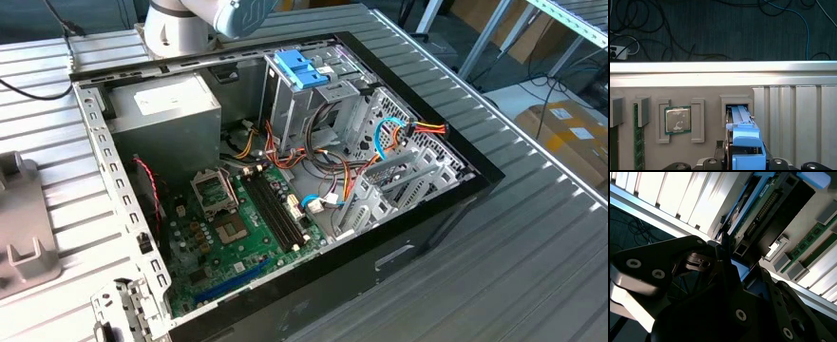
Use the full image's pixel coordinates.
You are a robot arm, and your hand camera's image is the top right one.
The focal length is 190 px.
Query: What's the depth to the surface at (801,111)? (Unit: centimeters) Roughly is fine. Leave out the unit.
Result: 28
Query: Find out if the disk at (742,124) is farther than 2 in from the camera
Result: Yes.
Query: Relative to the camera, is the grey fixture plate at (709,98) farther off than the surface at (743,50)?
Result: No.
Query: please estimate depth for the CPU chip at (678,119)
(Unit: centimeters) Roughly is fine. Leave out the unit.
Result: 26
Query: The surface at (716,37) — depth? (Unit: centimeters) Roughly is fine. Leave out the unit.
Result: 109
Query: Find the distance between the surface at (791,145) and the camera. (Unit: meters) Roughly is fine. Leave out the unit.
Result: 0.28
